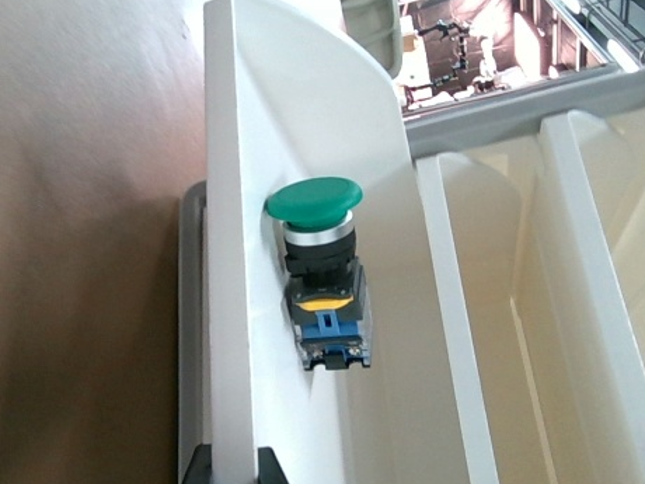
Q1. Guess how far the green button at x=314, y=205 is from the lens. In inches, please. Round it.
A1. ~9 inches

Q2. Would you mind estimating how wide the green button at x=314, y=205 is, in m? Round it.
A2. ~0.04 metres

